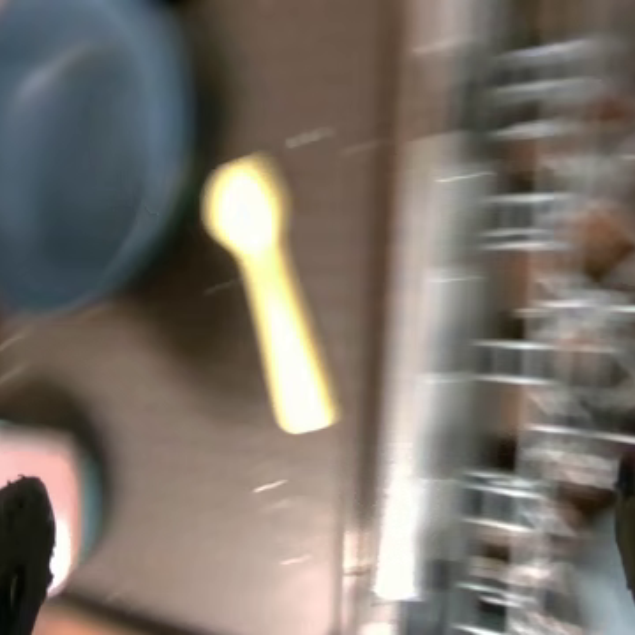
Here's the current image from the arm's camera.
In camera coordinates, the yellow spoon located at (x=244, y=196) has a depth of thirty-three centimetres.
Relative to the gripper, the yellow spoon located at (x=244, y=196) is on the left.
